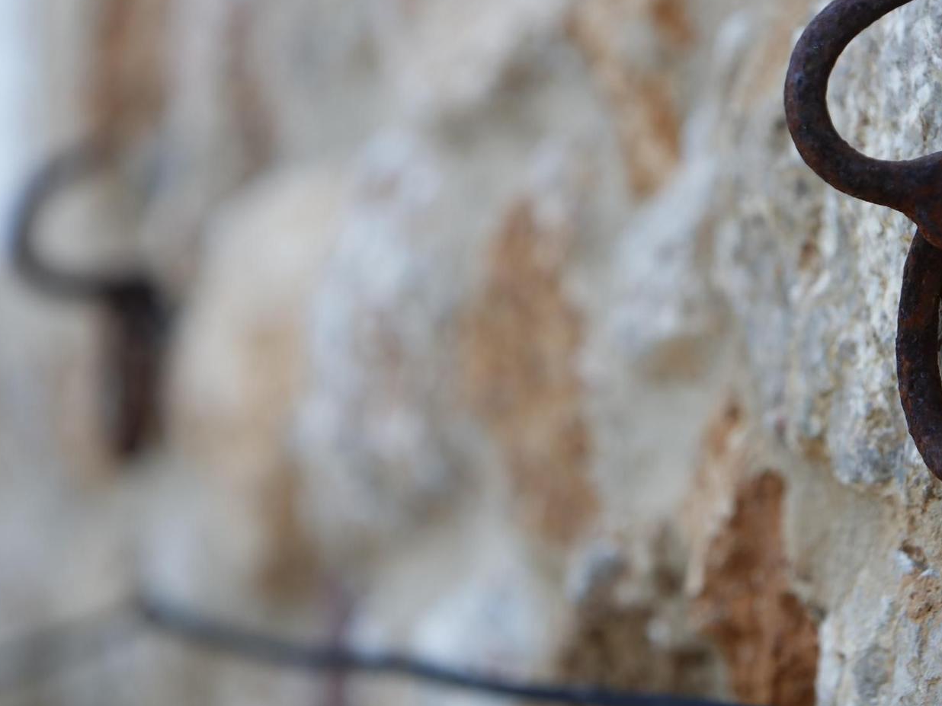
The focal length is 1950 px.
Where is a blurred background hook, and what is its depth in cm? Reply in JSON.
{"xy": [115, 301], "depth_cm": 74.9}
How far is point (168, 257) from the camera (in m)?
0.76
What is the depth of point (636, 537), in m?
0.49
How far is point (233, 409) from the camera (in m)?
0.68
